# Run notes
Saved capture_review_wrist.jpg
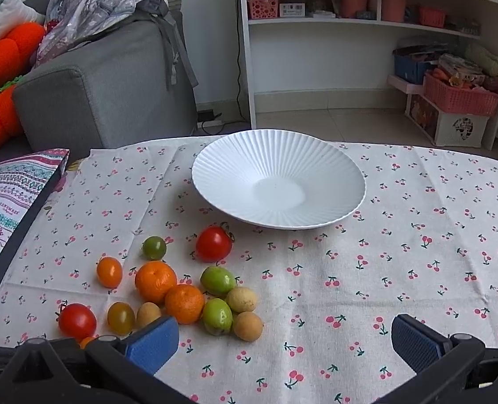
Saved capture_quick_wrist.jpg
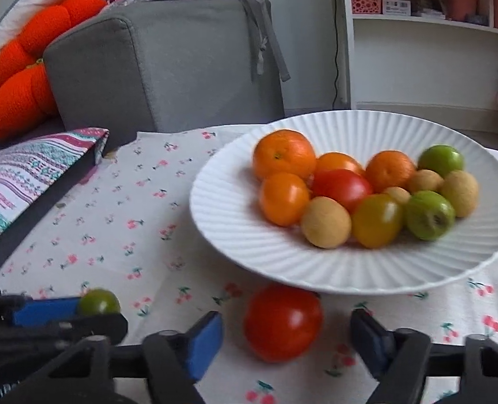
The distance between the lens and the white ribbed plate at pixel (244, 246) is 0.161 m.
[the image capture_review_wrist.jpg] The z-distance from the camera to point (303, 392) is 0.225 m.
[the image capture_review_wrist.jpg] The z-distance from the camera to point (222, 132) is 1.319 m.
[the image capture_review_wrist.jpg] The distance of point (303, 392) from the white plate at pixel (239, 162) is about 0.300 m.
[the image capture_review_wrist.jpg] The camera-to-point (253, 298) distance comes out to 0.285 m.
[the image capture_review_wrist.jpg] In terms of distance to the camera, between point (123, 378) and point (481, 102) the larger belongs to point (481, 102).
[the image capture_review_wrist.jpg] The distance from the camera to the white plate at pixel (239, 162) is 0.440 m.
